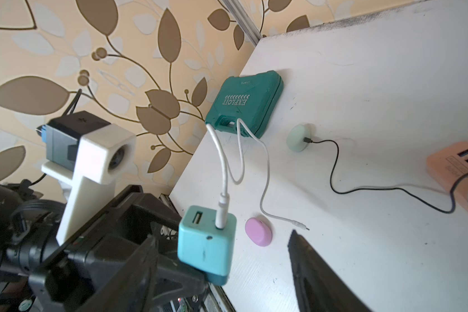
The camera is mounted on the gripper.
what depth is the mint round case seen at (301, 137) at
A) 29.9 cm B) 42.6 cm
B)
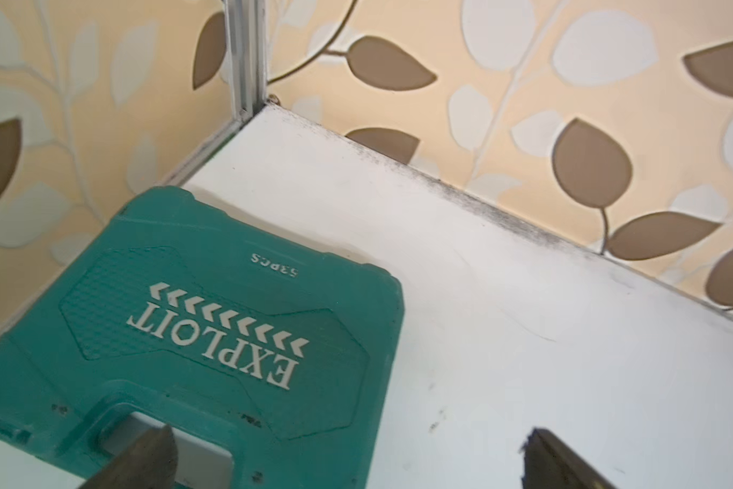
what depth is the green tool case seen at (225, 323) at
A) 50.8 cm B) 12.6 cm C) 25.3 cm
C)
